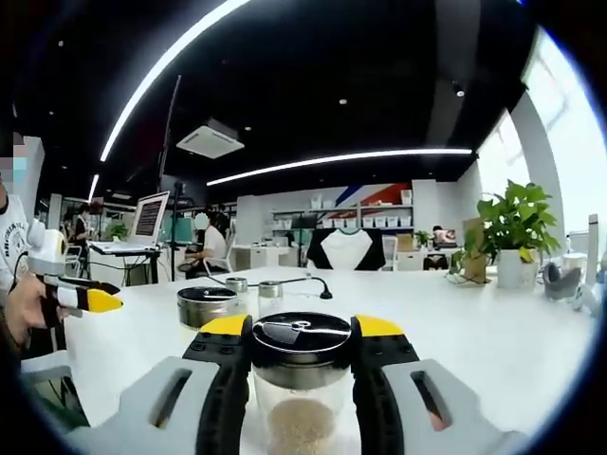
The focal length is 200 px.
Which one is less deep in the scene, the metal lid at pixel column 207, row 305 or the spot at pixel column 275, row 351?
The spot at pixel column 275, row 351 is the nearer one.
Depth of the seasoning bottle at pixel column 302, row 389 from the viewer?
The depth is 7.5 centimeters.
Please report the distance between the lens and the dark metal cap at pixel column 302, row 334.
The dark metal cap at pixel column 302, row 334 sits about 9.0 centimeters away.
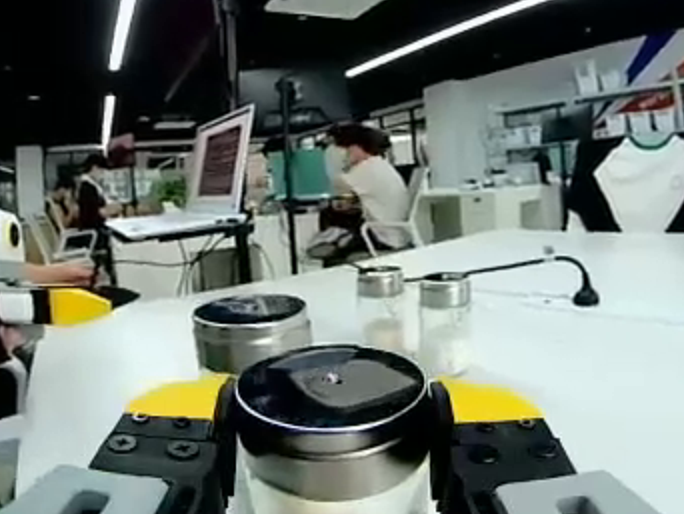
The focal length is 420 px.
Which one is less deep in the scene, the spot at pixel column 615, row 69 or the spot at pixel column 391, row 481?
The spot at pixel column 391, row 481 is the nearer one.
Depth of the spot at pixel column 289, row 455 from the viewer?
The depth is 9.6 centimeters.
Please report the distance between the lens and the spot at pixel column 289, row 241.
The spot at pixel column 289, row 241 sits about 210.2 centimeters away.
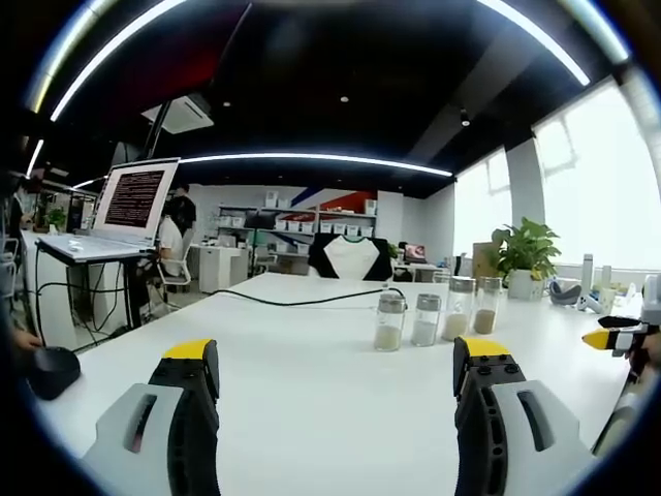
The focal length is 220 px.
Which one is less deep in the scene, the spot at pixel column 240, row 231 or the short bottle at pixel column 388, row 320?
The short bottle at pixel column 388, row 320 is the nearer one.
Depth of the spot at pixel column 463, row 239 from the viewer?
The depth is 348.8 centimeters.
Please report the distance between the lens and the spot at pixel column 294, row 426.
The spot at pixel column 294, row 426 sits about 14.3 centimeters away.
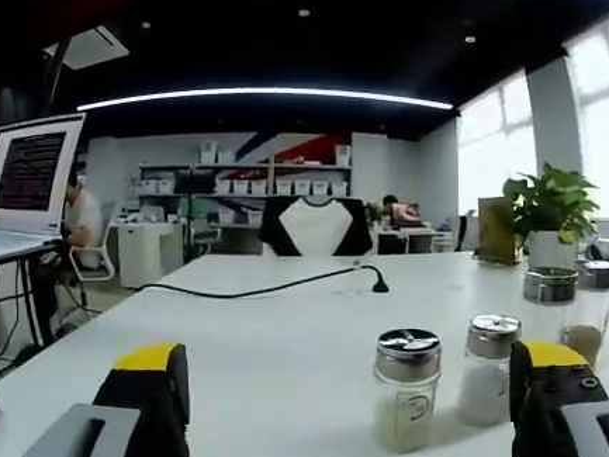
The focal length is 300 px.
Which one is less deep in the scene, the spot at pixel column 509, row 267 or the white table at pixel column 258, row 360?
The white table at pixel column 258, row 360 is the nearer one.
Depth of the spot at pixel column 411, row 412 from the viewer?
The depth is 15.8 centimeters.
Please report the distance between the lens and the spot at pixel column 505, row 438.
The spot at pixel column 505, row 438 sits about 14.4 centimeters away.
